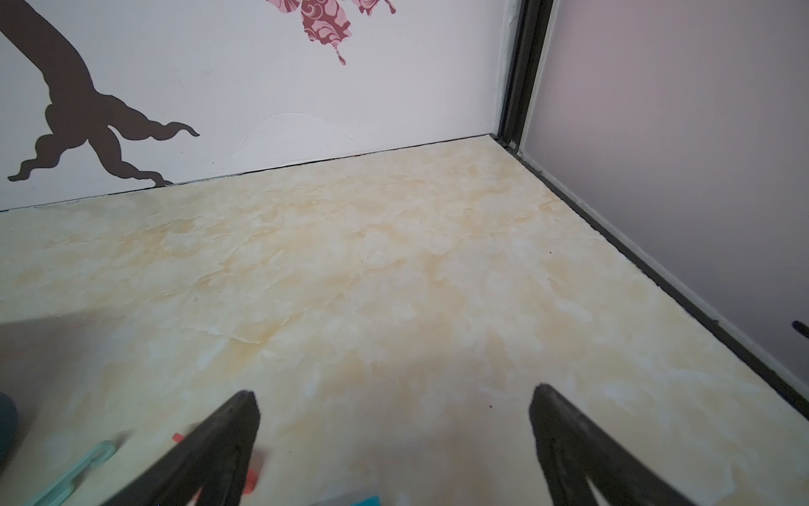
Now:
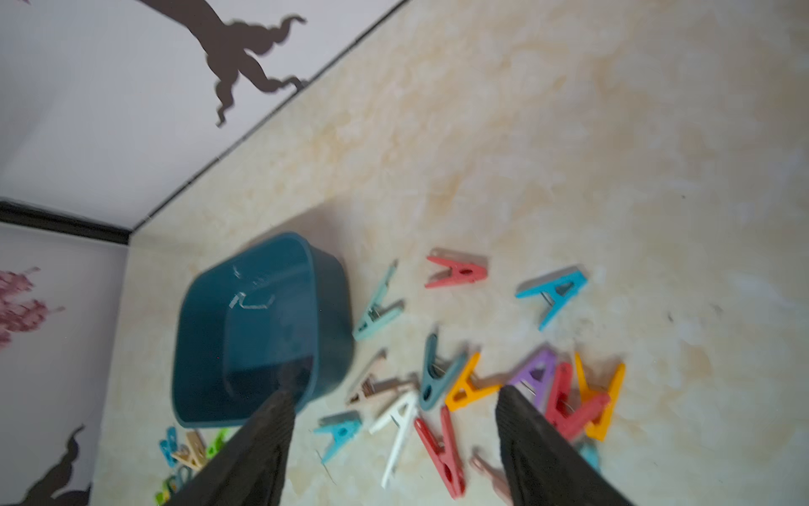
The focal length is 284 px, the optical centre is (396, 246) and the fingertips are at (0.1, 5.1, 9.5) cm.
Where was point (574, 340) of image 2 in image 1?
out of view
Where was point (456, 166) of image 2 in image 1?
[279, 313]
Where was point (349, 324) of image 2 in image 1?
out of view
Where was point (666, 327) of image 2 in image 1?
out of view
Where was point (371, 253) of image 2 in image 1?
[93, 411]
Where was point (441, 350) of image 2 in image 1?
out of view
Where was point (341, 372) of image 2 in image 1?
out of view
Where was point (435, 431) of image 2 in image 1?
out of view
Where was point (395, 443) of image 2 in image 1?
out of view
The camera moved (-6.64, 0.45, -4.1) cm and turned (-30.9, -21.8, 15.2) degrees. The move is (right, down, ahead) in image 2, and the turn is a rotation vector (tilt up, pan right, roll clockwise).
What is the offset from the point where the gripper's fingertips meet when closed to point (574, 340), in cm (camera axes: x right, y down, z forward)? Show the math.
Same point in image 1: out of view, so can't triangulate
Depth ≈ 21.2 cm
Right of the camera ≈ 13.4 cm
Down from the camera ≈ 6.5 cm
Offset = (right, down, depth) - fingertips = (13.4, 6.5, 21.2) - (0.1, 5.1, 9.5) = (13.3, 1.4, 11.7) cm
Is that point where the fingertips would close? no
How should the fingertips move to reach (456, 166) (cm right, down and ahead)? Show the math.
Same point in image 1: (279, 313)
Lens distortion: small
Corrected for the turn = (279, 313) rotated by (30.9, 21.8, -15.2) degrees = (394, 169)
Shift in x = 394 - 456 = -62 px
Pixels from centre = 394 - 396 = -2 px
Depth = (focal length · move right - pixels from centre · move ahead) / shift = (284 · (-6.64) - (-2) · (-4.1)) / (-62) = (-1885.76 - 8.2) / (-62) = -1893.96 / (-62) = 30.5 cm
Right of the camera ≈ 6.5 cm
Down from the camera ≈ -8.0 cm
Offset = (right, down, depth) - fingertips = (6.5, -8.0, 30.5) - (0.1, 5.1, 9.5) = (6.4, -13.1, 21.0) cm
Is that point where the fingertips would close? no
